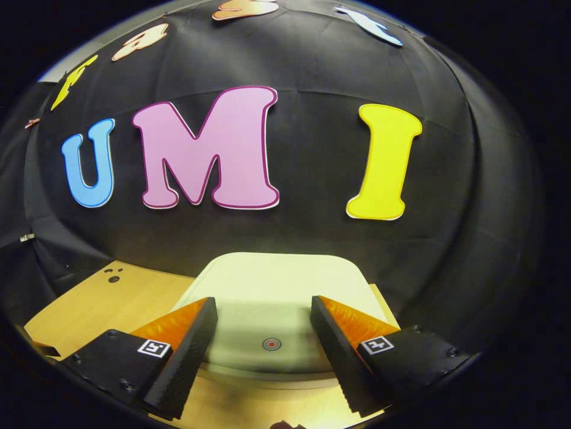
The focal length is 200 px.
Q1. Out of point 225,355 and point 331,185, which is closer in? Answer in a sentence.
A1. Of point 225,355 and point 331,185, the lower depth value goes to point 225,355.

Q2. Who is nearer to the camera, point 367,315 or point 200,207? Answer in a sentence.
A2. Comparing point 367,315 with point 200,207, the nearer to the camera is point 367,315.

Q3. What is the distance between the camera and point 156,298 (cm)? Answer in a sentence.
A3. The camera sees point 156,298 at a depth of 46.0 cm.

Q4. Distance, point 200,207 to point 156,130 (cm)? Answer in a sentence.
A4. The distance separating point 200,207 and point 156,130 is roughly 24.2 cm.

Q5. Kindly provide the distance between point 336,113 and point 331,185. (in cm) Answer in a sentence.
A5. A straight line from point 336,113 to point 331,185 would be 17.7 cm long.

